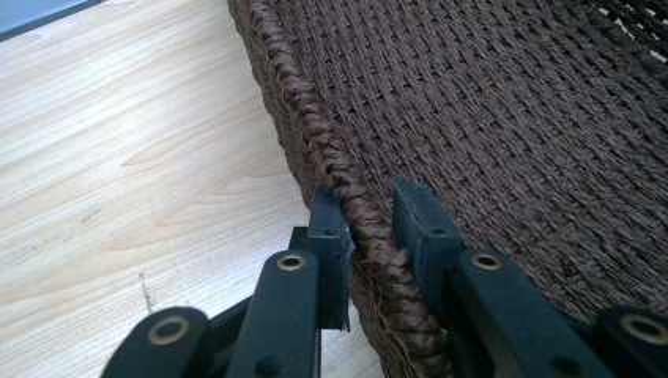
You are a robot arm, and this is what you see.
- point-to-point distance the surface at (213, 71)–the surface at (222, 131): 5.8 cm
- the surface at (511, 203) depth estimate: 19.3 cm
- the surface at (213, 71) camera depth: 26.4 cm
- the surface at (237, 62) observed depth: 26.6 cm
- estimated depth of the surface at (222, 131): 24.0 cm
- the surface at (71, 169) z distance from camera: 23.5 cm
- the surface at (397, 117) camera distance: 22.2 cm
